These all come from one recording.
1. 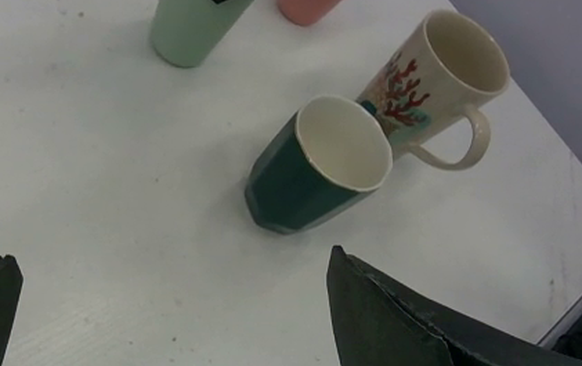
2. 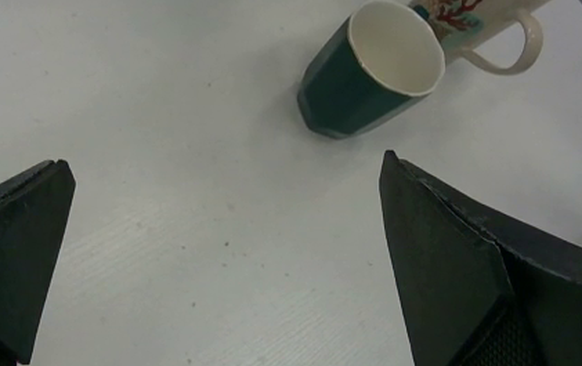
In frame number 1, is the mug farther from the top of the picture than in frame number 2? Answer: Yes
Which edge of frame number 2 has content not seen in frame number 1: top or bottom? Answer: Bottom
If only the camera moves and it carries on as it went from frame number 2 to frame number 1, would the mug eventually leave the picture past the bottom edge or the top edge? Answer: The bottom edge
